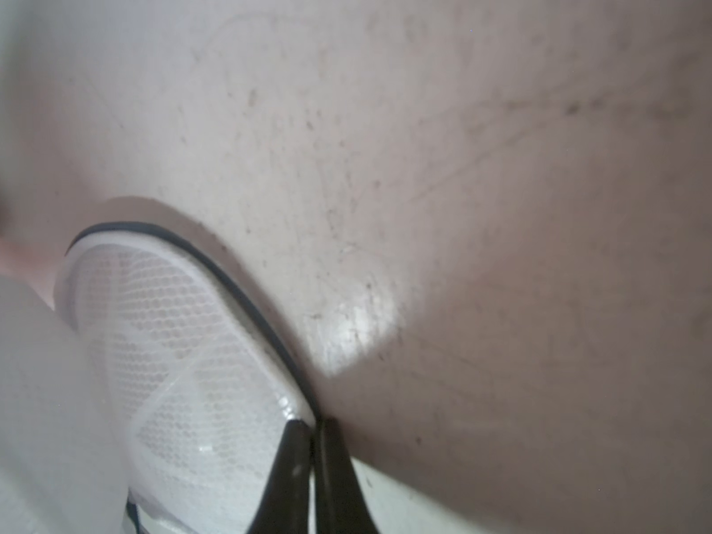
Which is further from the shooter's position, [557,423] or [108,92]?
[108,92]

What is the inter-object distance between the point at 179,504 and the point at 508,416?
159mm

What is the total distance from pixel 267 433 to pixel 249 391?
0.60 inches

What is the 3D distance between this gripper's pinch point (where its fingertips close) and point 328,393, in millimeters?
13

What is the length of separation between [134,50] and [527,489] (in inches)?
5.95

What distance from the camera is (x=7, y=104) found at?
13.4cm

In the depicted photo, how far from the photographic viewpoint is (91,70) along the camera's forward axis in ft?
0.305

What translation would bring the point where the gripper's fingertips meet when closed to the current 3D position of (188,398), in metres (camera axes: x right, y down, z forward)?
(-0.053, -0.003, 0.014)

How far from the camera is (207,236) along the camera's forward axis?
94 millimetres

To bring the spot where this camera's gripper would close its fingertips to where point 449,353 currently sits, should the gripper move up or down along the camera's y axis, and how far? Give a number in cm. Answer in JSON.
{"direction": "up", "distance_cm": 3.2}

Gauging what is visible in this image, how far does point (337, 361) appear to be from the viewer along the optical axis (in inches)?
3.54

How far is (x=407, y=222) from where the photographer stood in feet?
0.215

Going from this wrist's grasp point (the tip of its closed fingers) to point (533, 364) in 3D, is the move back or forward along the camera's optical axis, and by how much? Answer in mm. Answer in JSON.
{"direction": "back", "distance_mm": 30}

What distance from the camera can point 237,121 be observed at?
74mm

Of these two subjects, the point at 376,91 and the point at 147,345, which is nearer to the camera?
the point at 376,91

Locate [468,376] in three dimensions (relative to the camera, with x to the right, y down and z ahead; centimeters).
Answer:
(2.5, 2.3, 7.2)

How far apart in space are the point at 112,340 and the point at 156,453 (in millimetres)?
55

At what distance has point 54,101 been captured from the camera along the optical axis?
110 millimetres

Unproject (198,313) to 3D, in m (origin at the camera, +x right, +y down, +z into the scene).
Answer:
(-0.053, 0.014, 0.093)

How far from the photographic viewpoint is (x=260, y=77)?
0.068 meters

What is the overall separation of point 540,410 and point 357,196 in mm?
57

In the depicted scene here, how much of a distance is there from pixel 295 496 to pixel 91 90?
13.8 centimetres

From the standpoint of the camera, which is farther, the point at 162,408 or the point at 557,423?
the point at 162,408

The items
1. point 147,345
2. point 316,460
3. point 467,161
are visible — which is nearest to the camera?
point 467,161

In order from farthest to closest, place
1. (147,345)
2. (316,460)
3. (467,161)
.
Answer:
(147,345)
(316,460)
(467,161)

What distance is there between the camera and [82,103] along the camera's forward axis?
101 mm

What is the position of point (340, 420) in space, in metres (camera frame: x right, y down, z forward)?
(-0.006, 0.047, 0.098)
